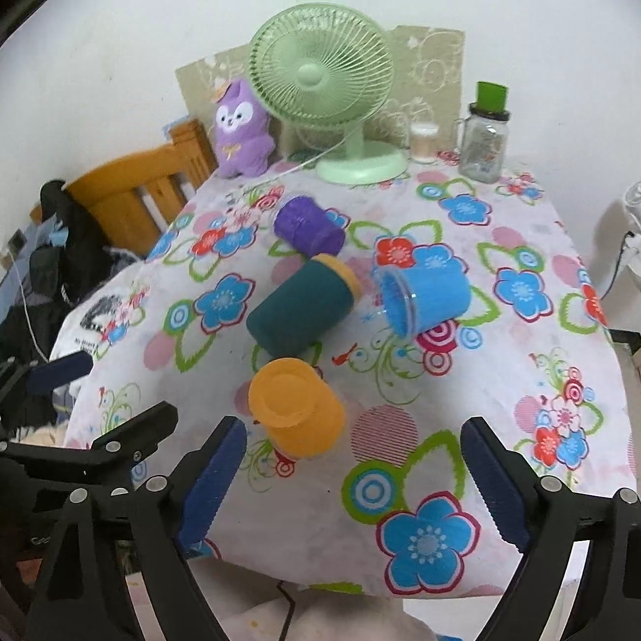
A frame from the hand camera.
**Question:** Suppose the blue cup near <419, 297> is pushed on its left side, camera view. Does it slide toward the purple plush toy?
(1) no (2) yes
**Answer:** (1) no

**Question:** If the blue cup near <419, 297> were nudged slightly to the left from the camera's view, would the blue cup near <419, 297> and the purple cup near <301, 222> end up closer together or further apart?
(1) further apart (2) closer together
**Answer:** (2) closer together

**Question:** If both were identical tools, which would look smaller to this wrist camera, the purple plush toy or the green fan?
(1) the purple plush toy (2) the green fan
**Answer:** (1) the purple plush toy

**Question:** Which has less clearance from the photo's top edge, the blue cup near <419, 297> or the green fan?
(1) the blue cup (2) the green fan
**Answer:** (2) the green fan

